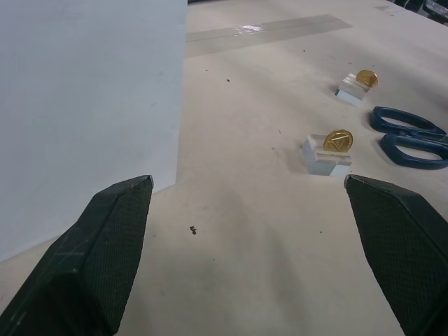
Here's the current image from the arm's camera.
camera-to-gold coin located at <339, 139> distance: 215 mm
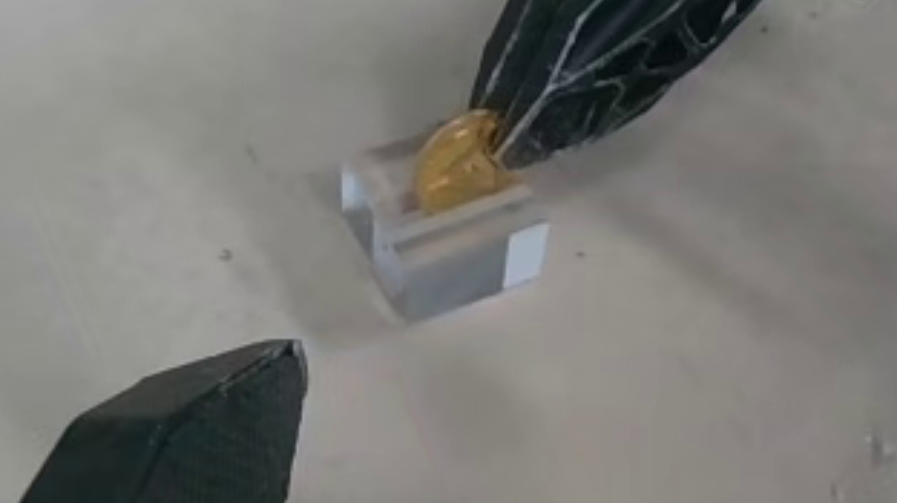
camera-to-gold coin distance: 209 mm
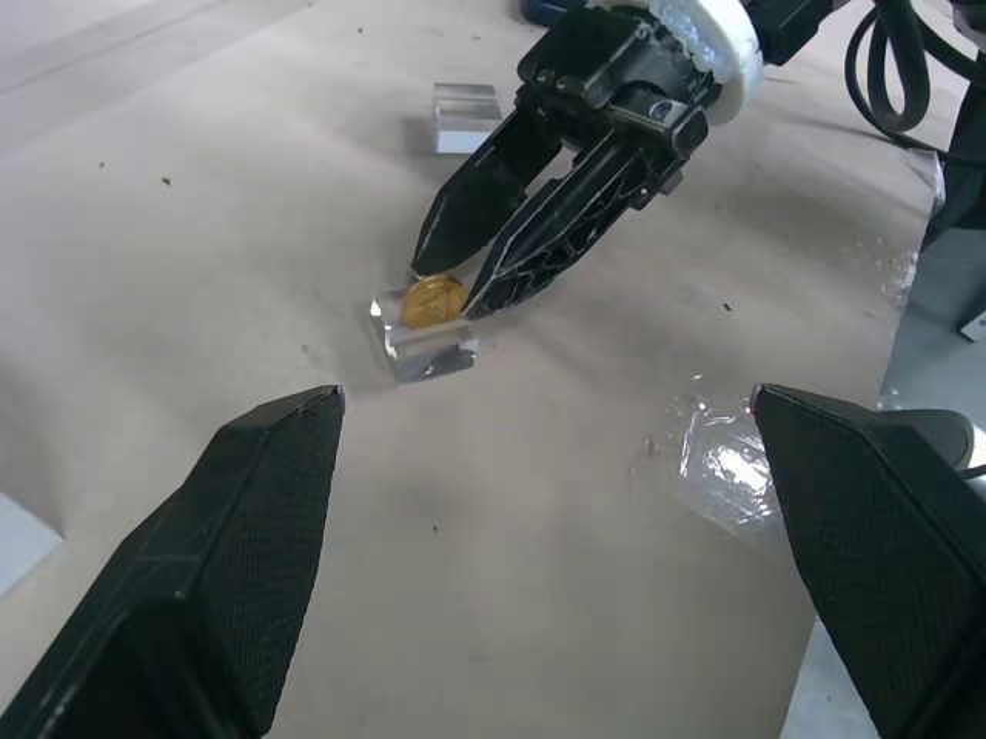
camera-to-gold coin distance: 211 mm
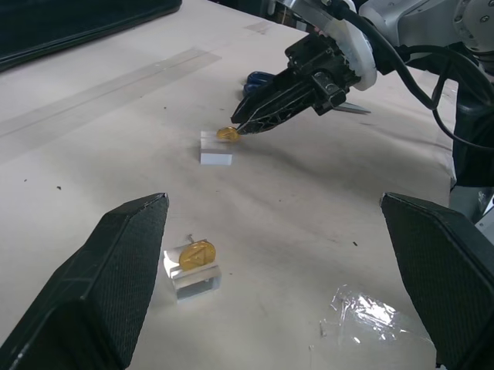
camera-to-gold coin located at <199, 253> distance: 197 mm
